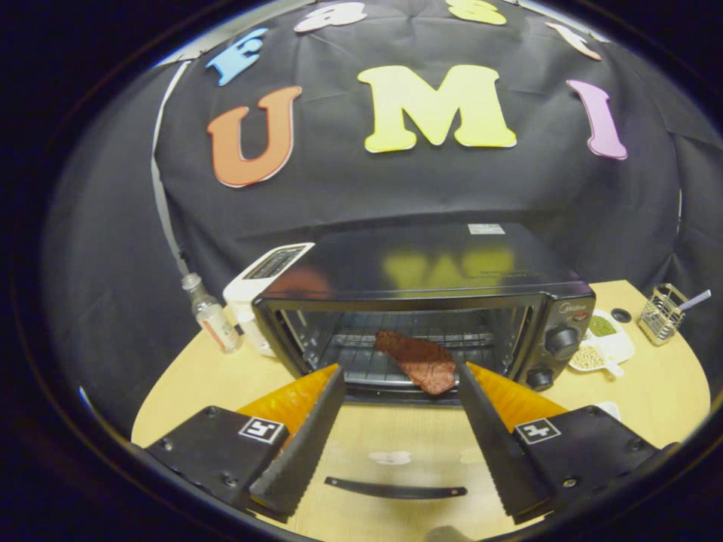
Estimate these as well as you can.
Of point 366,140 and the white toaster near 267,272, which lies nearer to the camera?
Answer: the white toaster near 267,272
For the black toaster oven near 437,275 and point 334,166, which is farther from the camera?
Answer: point 334,166
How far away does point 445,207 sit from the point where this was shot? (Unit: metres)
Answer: around 0.509 metres
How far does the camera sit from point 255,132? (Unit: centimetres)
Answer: around 50.6 centimetres
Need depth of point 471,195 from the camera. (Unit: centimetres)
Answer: around 48.5 centimetres
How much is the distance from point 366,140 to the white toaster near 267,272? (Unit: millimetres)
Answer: around 396 millimetres
